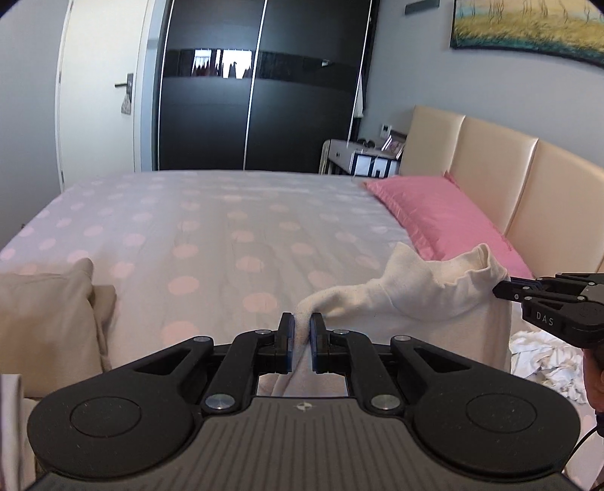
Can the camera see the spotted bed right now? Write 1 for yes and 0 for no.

1

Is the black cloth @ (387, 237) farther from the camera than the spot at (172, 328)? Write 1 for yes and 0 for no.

No black cloth visible.

